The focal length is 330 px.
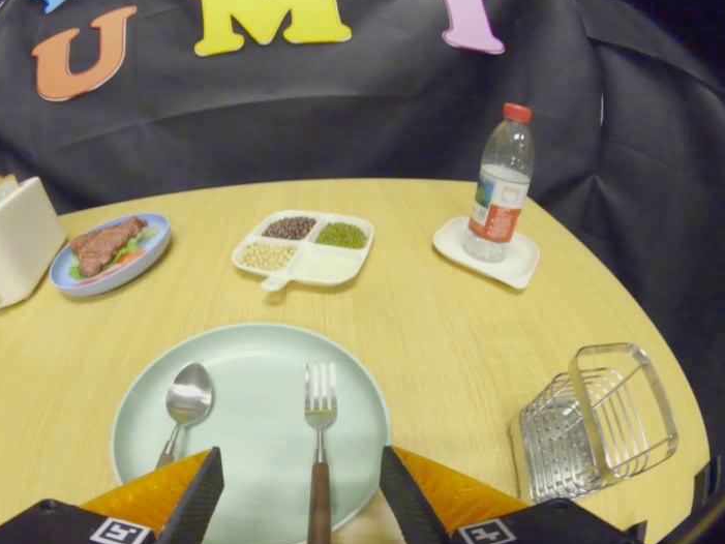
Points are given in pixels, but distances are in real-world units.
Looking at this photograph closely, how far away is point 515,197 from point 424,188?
0.995 ft

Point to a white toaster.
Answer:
(4,242)

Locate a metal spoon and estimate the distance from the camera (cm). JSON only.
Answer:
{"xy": [185, 403], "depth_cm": 20.9}

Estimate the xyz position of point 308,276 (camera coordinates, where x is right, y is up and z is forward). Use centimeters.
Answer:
(-5.8, -0.5, 35.9)

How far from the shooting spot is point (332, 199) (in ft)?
1.890

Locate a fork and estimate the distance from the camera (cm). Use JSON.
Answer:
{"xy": [319, 471], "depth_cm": 17.5}

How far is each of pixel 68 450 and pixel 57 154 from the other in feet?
2.782

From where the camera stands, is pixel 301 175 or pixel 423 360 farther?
pixel 301 175

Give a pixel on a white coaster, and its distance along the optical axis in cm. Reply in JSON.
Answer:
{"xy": [516, 264], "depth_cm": 41.2}

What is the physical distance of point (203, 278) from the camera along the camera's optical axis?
36.7 cm

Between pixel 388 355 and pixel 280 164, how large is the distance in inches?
24.99

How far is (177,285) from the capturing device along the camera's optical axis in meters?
0.353

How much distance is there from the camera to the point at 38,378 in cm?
20.8

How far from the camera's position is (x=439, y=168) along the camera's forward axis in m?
0.821

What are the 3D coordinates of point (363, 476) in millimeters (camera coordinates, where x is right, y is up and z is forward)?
(6, -148, 176)

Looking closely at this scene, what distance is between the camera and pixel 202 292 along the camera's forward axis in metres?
0.345

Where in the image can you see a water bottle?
(503,186)

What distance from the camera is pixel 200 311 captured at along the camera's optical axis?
318mm

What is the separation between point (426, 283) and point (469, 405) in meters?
0.172

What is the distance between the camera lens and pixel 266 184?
64.1cm

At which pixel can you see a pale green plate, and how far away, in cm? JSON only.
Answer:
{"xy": [262, 393], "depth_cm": 23.5}

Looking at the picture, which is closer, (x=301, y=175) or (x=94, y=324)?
(x=94, y=324)

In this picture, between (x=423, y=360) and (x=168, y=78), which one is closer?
(x=423, y=360)
